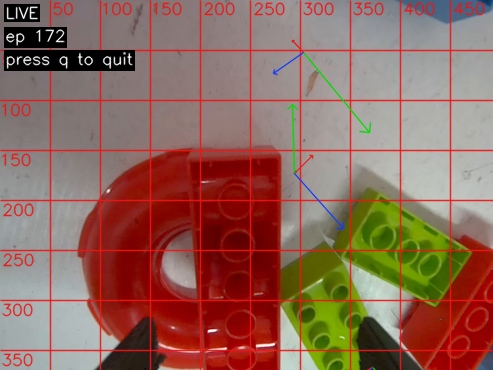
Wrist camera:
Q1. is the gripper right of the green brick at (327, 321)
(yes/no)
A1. No

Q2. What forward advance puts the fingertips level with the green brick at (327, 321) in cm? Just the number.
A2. 2.3

